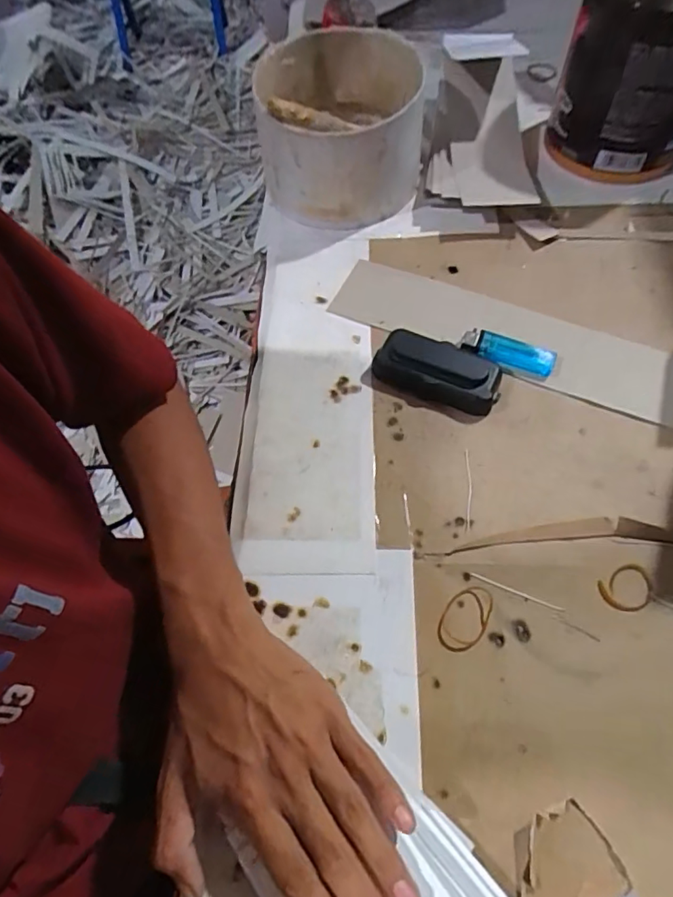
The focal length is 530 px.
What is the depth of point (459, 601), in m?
0.365
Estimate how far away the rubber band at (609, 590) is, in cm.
37.3
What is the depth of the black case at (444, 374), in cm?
45.3
